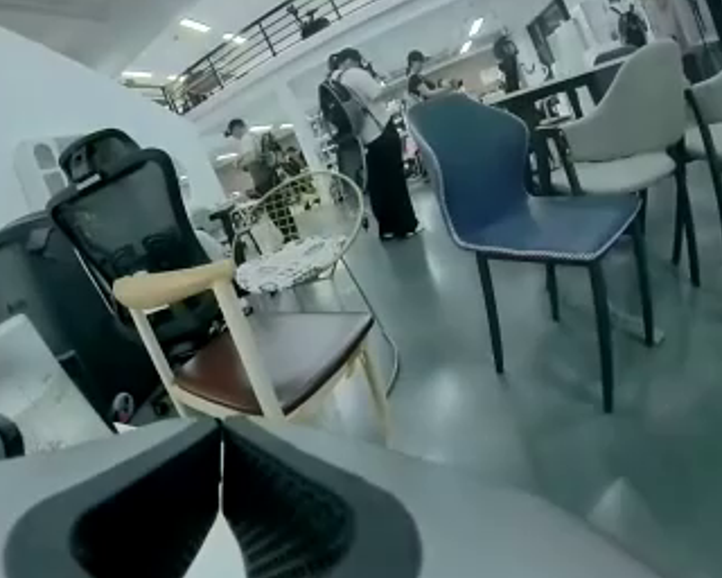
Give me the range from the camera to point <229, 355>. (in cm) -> Point <229, 355> sits about 74.3 centimeters away.
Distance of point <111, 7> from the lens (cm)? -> It's 366.2 centimeters away.
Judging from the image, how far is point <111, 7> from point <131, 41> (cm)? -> Estimated: 75.1 centimeters.
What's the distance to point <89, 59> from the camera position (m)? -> The camera is 4.001 meters from point <89, 59>.
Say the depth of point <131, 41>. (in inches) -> I'd estimate 164.8 inches.
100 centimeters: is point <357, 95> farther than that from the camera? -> yes
